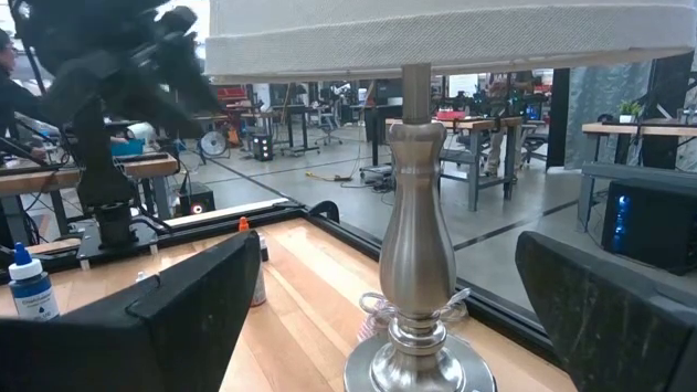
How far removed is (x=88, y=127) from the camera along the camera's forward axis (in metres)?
0.567

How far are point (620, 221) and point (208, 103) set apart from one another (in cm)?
300.1

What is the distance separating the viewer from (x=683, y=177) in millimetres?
2234

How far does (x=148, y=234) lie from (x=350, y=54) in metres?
0.718

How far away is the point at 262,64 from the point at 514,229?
10.108 ft

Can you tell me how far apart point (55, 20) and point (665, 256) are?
306.7cm

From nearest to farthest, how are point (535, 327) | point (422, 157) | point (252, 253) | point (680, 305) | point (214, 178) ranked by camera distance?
point (680, 305) < point (252, 253) < point (422, 157) < point (535, 327) < point (214, 178)

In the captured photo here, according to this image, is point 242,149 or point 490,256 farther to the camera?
point 242,149

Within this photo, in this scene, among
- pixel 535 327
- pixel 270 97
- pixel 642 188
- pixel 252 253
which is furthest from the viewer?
pixel 270 97

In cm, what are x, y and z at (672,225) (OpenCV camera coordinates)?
(203.2, 18.8, 222.5)

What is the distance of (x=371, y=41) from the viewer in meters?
0.118

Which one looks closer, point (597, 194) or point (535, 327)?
point (535, 327)

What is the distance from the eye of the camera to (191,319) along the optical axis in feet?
0.237

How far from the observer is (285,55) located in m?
0.131

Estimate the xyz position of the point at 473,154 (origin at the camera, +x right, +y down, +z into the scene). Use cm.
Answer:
(119.5, -40.1, 342.9)

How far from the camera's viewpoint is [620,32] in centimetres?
11.6

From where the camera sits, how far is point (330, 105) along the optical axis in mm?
5202

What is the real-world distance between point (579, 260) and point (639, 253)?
305.6 centimetres

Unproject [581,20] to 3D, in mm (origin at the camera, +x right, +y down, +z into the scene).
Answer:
(74, -56, 112)

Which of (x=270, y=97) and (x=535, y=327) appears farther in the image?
(x=270, y=97)

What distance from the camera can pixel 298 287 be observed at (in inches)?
20.89

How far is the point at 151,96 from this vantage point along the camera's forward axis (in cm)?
30.2

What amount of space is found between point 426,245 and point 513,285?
2064 millimetres
